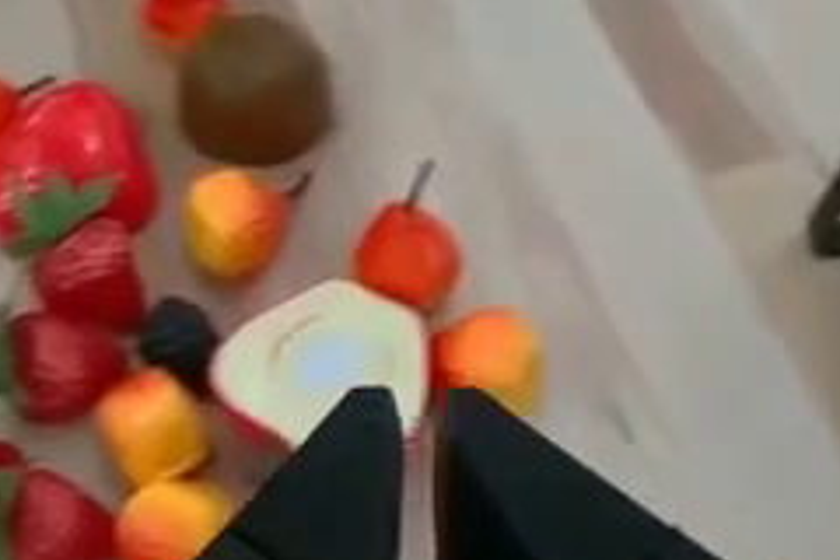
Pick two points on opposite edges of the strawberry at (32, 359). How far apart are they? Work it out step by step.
Actual size ≈ 2.7 cm
Endpoints: (11, 405), (54, 316)
Size in pixels = √((54 - 11)² + (405 - 316)²) = 99 px
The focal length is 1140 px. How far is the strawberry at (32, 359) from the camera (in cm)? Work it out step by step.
Depth = focal length × actual size / size in pixels = 1140 × 2.7 / 99 = 31.1 cm
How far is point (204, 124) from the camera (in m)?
0.36
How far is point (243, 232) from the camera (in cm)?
33.0
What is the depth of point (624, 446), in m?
0.31
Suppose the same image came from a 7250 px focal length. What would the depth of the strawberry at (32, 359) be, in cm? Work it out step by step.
Depth = focal length × actual size / size in pixels = 7250 × 2.7 / 99 = 197.7 cm
